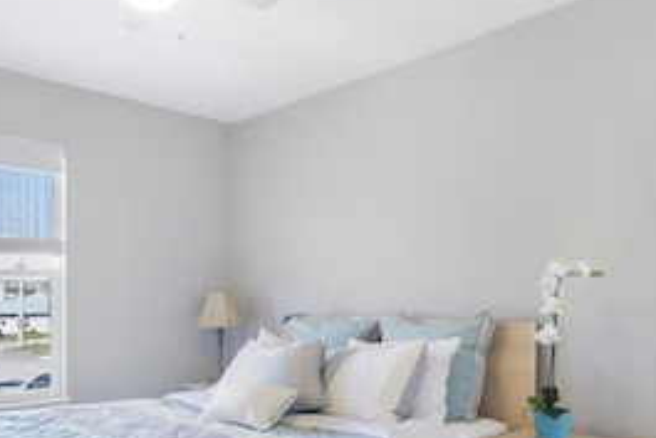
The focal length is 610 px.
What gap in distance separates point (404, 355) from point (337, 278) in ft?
4.13

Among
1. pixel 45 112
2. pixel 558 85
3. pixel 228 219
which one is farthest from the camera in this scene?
pixel 228 219

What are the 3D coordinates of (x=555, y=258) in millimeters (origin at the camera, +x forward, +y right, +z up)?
(3054, 1088, -218)

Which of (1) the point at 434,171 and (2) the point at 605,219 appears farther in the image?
(1) the point at 434,171

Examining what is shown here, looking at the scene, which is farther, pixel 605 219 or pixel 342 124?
pixel 342 124

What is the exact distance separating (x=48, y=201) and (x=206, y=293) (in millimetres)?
1378

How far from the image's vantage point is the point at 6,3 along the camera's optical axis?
9.55 ft

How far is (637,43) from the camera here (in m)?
2.93

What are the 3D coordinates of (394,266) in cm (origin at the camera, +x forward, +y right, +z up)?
(372, 38, -31)

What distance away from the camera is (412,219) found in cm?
367

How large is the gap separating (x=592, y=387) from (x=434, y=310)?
3.04 feet

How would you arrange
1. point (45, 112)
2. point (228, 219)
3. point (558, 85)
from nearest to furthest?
point (558, 85) → point (45, 112) → point (228, 219)

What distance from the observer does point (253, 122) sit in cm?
481

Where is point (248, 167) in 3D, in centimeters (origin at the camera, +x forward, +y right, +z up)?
(480, -65, 37)

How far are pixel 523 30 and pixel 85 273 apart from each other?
9.84 feet

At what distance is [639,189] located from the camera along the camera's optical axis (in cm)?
284

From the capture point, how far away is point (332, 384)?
2.90 meters

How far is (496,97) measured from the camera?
3380 millimetres

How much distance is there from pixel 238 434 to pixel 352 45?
223 centimetres

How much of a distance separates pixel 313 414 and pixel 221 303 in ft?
5.87

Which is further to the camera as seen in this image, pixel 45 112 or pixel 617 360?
pixel 45 112

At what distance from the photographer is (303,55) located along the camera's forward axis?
3669mm

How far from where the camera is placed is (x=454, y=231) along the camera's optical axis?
11.4 feet
